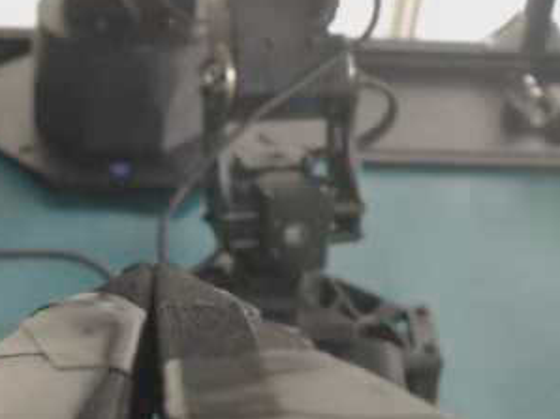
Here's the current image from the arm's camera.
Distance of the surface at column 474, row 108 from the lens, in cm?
about 91.7 centimeters
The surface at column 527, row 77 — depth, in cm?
about 95.6 centimeters
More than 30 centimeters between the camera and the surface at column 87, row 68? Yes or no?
yes
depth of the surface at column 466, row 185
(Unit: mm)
about 824 millimeters
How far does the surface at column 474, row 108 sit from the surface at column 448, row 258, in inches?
about 8.0 inches
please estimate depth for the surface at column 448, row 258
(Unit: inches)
about 29.5 inches
